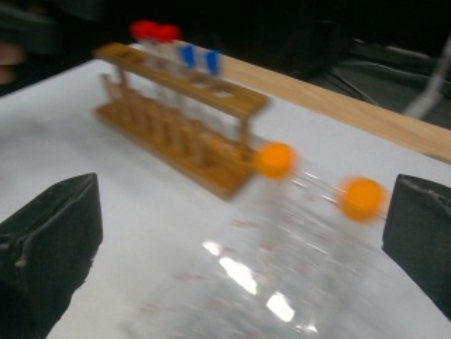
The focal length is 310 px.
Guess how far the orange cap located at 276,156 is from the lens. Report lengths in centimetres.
16.6
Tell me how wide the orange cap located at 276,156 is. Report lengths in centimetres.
1.9
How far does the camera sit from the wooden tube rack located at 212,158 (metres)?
0.327
